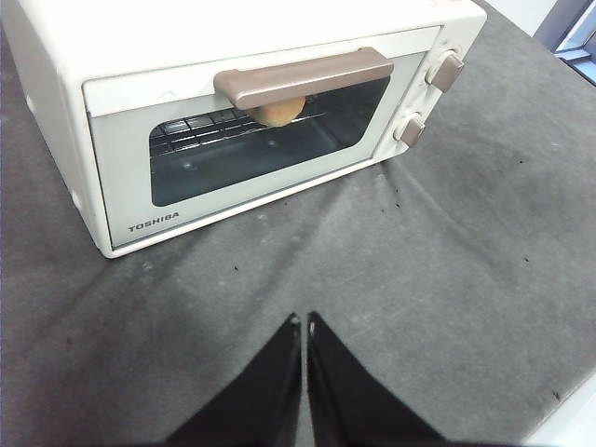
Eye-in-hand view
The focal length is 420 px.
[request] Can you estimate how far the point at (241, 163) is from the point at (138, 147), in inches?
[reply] 7.4 inches
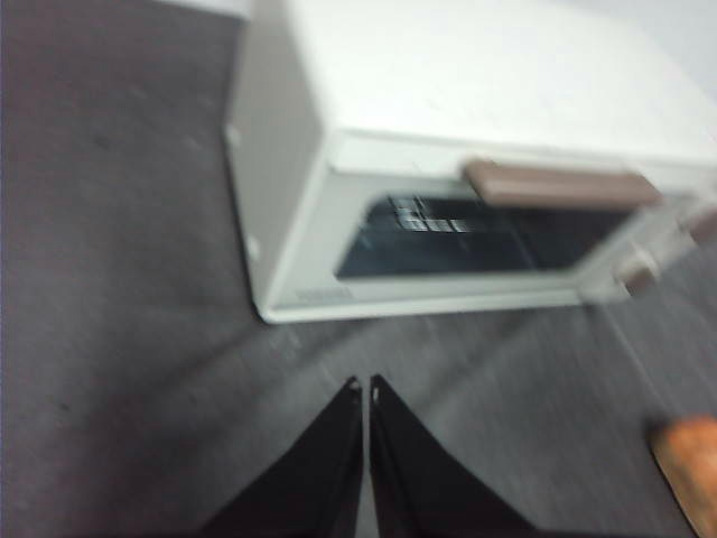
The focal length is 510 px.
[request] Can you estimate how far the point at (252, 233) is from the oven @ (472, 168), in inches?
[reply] 6.7 inches
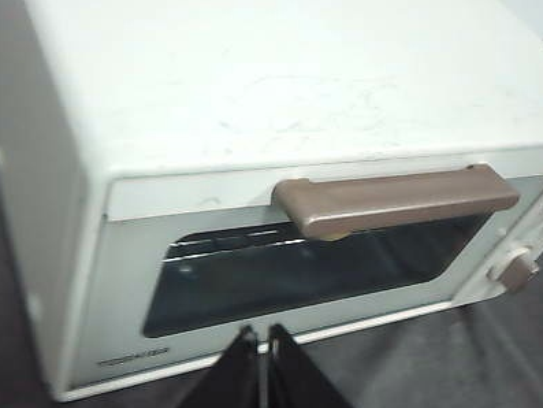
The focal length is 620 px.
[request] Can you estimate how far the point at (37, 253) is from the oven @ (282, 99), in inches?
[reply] 6.0 inches
